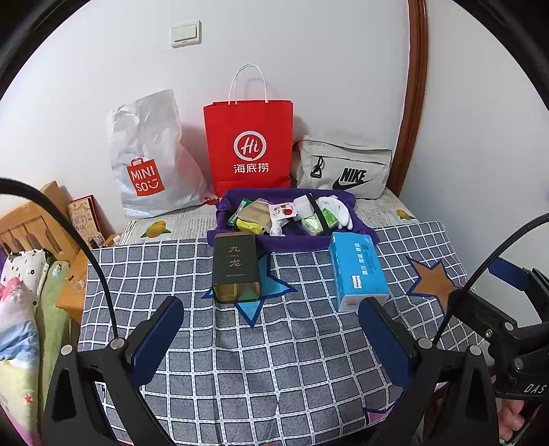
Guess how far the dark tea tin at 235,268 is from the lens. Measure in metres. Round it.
0.34 metres.
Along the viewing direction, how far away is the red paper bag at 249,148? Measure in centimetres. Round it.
52 centimetres.
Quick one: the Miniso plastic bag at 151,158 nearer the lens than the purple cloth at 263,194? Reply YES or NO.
YES.
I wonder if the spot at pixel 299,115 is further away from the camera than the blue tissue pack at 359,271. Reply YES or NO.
YES.
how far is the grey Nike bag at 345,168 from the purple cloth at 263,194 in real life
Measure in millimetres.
255 millimetres.
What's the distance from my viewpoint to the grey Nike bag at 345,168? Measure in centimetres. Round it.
57 centimetres.
